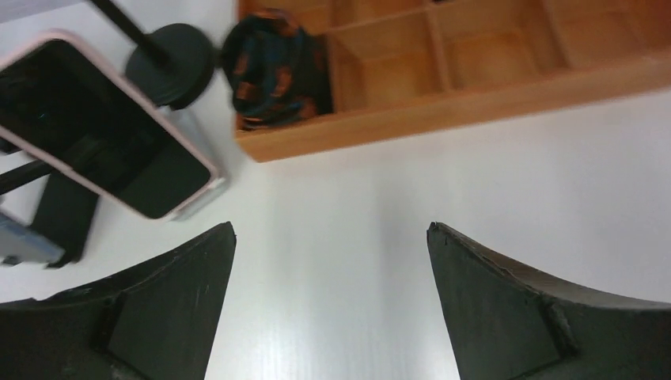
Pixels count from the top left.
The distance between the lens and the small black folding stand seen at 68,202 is 13.6 in.
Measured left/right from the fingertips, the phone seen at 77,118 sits 6.5 in left.
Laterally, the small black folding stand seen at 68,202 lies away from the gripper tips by 10.6 in left.
